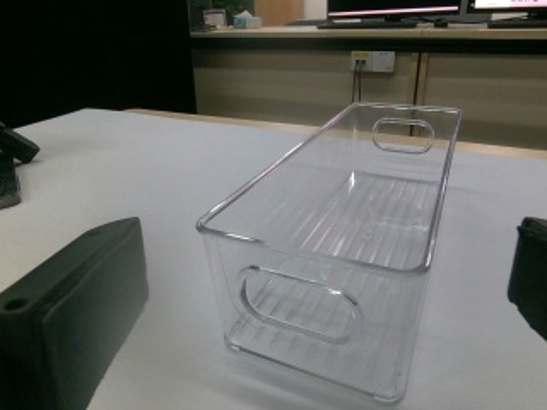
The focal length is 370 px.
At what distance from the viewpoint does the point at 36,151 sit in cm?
46.7

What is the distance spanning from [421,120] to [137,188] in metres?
0.284

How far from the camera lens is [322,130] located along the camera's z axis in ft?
0.929

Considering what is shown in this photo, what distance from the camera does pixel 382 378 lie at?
158 millimetres

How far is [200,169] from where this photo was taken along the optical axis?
421mm

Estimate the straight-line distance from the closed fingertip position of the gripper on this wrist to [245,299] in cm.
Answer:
7.5

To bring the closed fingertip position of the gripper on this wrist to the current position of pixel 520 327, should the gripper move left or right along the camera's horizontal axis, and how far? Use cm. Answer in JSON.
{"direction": "right", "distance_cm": 12.1}

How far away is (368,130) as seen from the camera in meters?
0.361

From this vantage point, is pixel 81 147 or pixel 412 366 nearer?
pixel 412 366

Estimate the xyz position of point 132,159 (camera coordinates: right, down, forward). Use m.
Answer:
(-0.171, -0.055, 0.462)

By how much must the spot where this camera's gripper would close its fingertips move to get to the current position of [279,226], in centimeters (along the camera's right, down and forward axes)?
(-1.1, 0.8, 13.5)

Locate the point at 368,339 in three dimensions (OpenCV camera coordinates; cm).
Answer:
(3.9, 5.6, 15.2)

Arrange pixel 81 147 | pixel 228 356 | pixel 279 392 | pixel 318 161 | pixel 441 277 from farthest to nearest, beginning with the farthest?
pixel 81 147 > pixel 318 161 > pixel 441 277 > pixel 228 356 > pixel 279 392

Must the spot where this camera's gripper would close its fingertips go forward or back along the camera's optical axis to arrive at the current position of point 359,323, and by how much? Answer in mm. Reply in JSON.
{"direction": "forward", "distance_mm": 33}

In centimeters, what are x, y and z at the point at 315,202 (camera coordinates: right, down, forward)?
(3.4, -0.2, 30.0)

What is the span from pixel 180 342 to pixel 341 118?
21.8 cm

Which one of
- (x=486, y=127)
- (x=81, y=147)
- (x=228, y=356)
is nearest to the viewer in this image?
(x=228, y=356)

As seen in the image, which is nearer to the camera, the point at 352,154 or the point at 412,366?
the point at 412,366

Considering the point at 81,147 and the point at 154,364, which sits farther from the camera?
the point at 81,147

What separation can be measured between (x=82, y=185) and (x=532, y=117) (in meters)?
1.504

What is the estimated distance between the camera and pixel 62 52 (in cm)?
138.9

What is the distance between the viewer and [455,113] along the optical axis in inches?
12.42

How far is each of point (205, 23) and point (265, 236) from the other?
6.931 ft

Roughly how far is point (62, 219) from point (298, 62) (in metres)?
1.439

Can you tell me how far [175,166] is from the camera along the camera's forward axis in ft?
1.418

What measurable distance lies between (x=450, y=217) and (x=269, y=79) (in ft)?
4.977

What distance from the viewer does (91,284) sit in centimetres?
6.7
